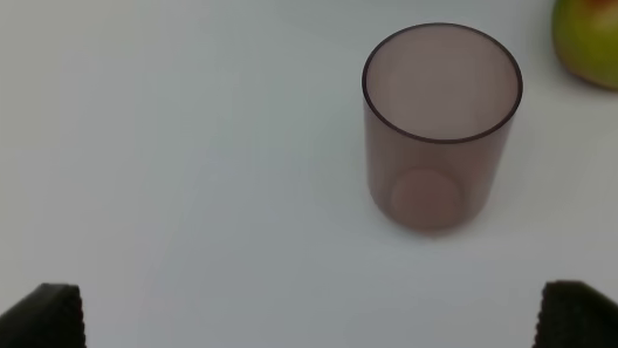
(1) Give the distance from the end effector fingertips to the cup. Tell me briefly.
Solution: About 0.229 meters.
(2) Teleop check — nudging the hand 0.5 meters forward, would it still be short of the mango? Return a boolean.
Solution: False
